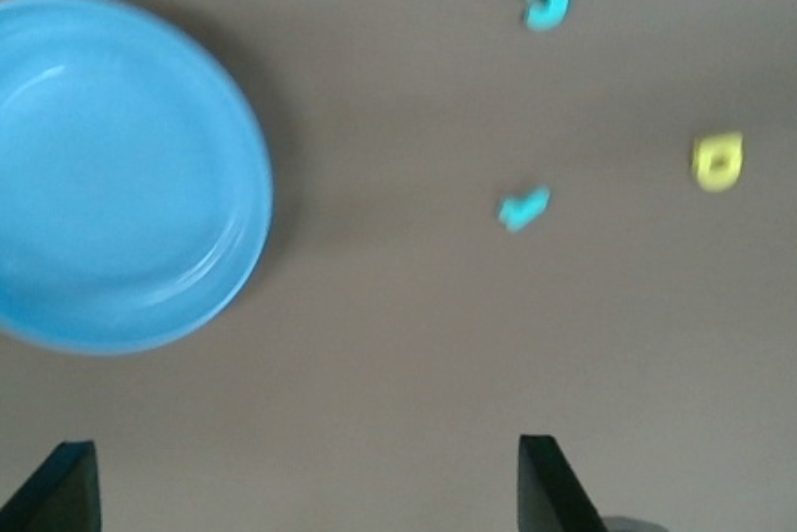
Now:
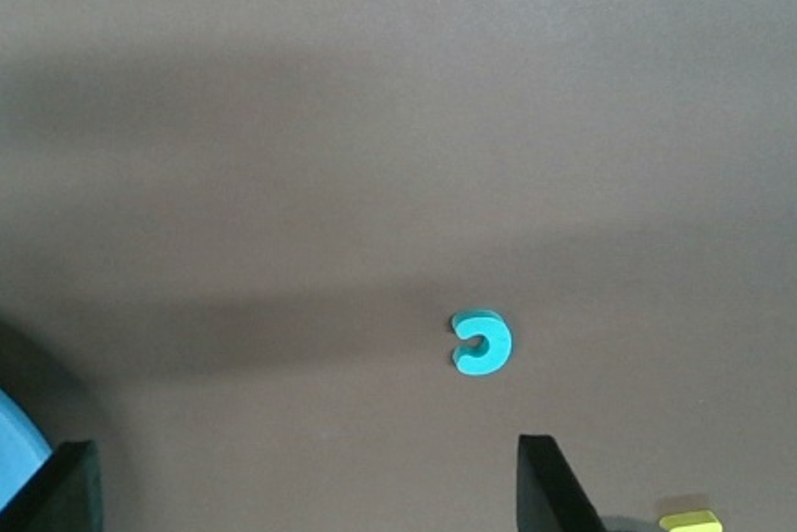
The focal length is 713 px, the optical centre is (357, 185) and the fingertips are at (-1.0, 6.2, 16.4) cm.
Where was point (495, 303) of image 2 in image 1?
out of view
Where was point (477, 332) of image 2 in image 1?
out of view
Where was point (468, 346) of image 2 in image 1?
[534, 4]
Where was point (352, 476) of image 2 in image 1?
[452, 119]
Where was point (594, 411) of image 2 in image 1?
[636, 52]
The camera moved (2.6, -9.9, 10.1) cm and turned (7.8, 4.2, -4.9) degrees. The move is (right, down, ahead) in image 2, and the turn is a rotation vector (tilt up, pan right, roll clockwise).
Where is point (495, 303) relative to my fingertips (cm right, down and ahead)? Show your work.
In image 1: out of view, so can't triangulate
Estimated depth ≈ 27.6 cm
Right of the camera = (x − centre x) × depth / focal length = (495 − 357) × 27.6 / 713 = 5.3 cm
Down from the camera = (y − centre y) × depth / focal length = (303 − 185) × 27.6 / 713 = 4.6 cm
Offset = (right, down, depth) − fingertips = (5.3, 4.6, 27.6) − (-1.0, 6.2, 16.4) = (6.3, -1.6, 11.2) cm
If I closed now, would that point be between the fingertips? no
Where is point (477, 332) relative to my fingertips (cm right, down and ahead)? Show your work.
In image 1: out of view, so can't triangulate
Estimated depth ≈ 27.3 cm
Right of the camera = (x − centre x) × depth / focal length = (477 − 357) × 27.3 / 713 = 4.6 cm
Down from the camera = (y − centre y) × depth / focal length = (332 − 185) × 27.3 / 713 = 5.6 cm
Offset = (right, down, depth) − fingertips = (4.6, 5.6, 27.3) − (-1.0, 6.2, 16.4) = (5.6, -0.6, 10.9) cm
If I closed now, would that point be between the fingertips? no
